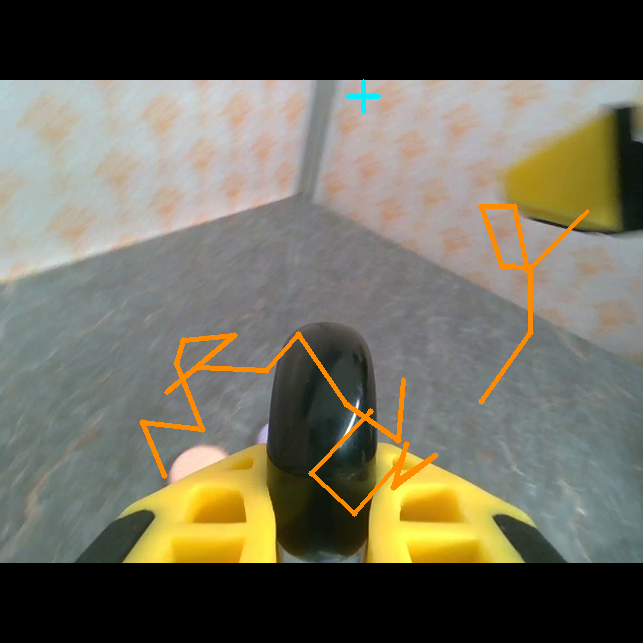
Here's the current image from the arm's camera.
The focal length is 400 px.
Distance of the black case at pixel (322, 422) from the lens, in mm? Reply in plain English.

The camera is 65 millimetres from the black case at pixel (322, 422).

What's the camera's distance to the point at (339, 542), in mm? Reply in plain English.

Close to 69 millimetres.

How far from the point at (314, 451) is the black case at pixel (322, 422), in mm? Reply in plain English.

Somewhere around 5 millimetres.

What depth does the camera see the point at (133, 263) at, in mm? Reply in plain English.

It's about 534 millimetres away.

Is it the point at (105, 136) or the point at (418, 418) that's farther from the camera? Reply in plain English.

I'd go with the point at (105, 136).

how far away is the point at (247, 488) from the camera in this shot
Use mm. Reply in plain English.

About 68 millimetres.

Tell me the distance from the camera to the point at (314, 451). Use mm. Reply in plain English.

64 millimetres or so.

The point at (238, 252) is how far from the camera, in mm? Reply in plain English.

Its depth is about 609 millimetres.

